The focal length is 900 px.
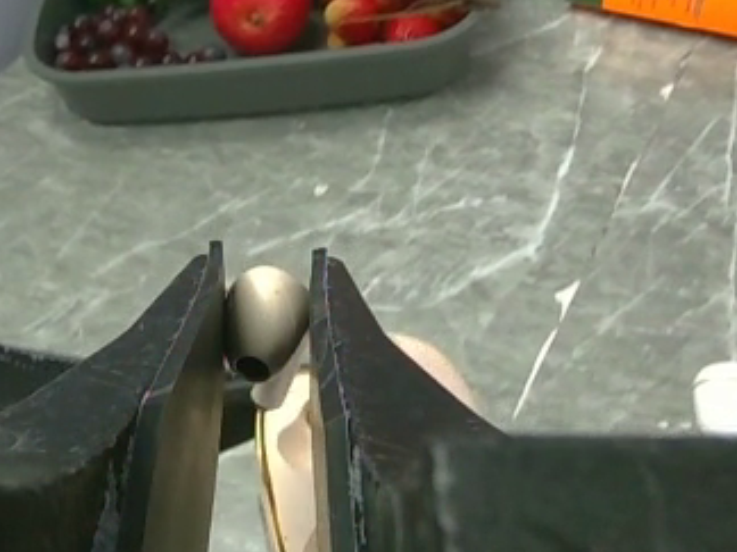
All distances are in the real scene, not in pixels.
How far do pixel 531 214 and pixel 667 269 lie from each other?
0.285 ft

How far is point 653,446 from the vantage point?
36 millimetres

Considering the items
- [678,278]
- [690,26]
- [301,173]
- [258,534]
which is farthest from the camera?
[690,26]

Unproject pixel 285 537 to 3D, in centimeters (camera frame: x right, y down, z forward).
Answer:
(-1.5, 4.7, 16.6)

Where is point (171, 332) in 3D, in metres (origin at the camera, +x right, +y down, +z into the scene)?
(-0.023, 0.007, 0.107)

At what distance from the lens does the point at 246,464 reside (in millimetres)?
486

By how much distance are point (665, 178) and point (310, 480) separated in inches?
18.40

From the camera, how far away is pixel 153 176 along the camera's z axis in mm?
629

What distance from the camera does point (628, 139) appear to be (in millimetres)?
606

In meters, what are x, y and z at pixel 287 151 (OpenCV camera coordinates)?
(-0.058, -0.089, 0.633)

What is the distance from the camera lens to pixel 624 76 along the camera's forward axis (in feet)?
2.121

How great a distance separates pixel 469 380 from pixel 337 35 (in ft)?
0.907

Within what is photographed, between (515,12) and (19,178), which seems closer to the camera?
(19,178)

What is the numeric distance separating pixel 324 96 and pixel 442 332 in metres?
0.208

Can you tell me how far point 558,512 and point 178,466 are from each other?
6.8 centimetres

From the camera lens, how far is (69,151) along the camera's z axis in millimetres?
657

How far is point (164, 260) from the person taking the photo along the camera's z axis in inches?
22.81

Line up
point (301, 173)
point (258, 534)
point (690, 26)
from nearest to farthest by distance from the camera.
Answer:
point (258, 534), point (301, 173), point (690, 26)

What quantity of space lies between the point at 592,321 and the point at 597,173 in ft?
0.383

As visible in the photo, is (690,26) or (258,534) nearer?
(258,534)

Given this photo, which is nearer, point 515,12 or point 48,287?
point 48,287

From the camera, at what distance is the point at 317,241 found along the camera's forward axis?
577mm

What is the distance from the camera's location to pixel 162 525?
0.285 ft
